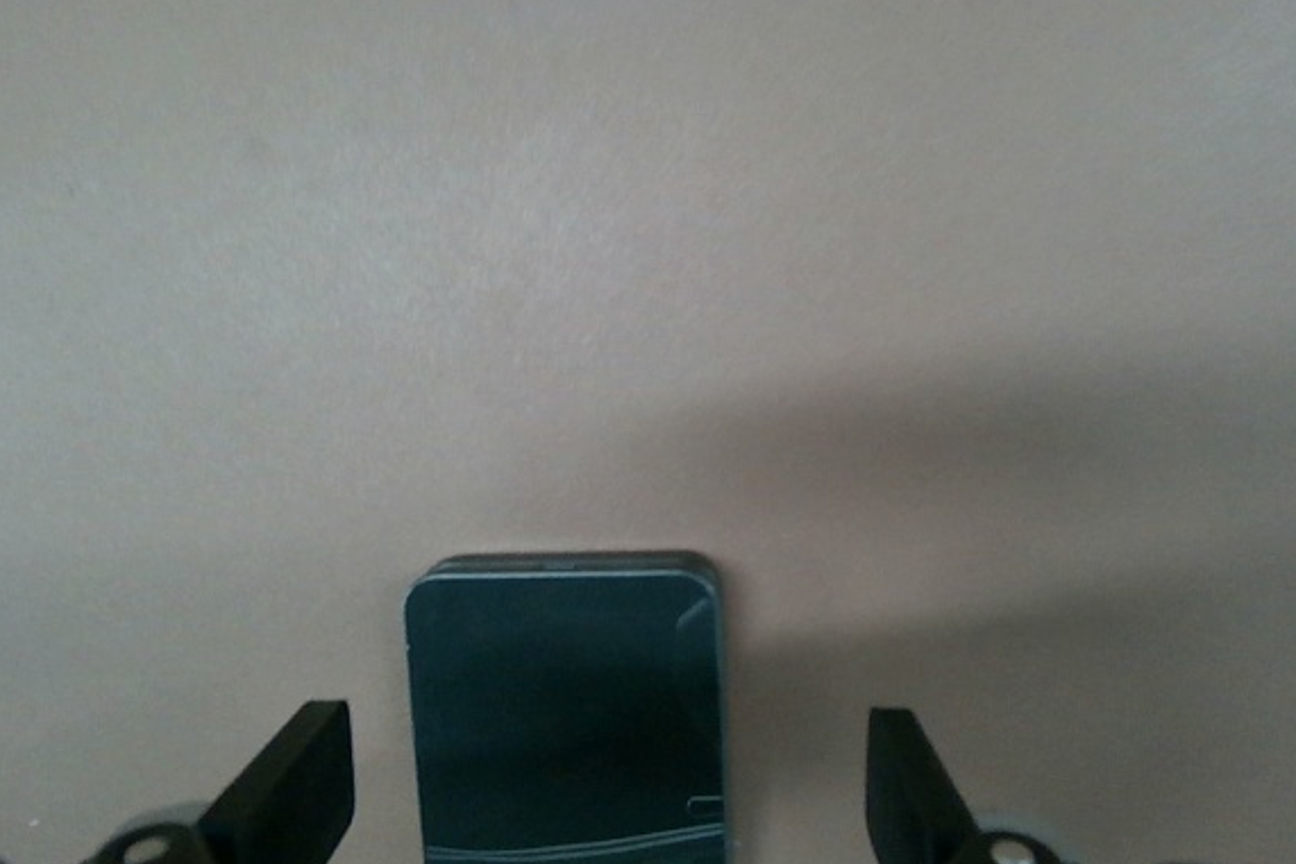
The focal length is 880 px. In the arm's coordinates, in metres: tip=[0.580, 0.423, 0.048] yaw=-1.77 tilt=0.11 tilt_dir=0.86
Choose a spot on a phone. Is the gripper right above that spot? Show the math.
Phone: pixel (566, 672)
Going straight down, the gripper lands at: (641, 663)
Error right in the image ≈ -0.017 m
Error up in the image ≈ -0.002 m
Image right, in the arm's axes = (cos(yaw), sin(yaw)) = (cos(-1.77), sin(-1.77)) = (-0.198, -0.980)
Image up, in the arm's axes = (-sin(yaw), cos(yaw)) = (0.980, -0.198)
Move = error right × image right + error up × image up = -0.017 × (-0.198, -0.980) + (-0.002) × (0.980, -0.198) = (0.001, 0.017) m
New position = tip + move = (0.580, 0.423) + (0.001, 0.017) = (0.581, 0.440) m
Length of the move = √(0.001² + 0.017²) = 0.017 m
Lined up (within 0.02 m)? 0.017 < 0.02, so yes
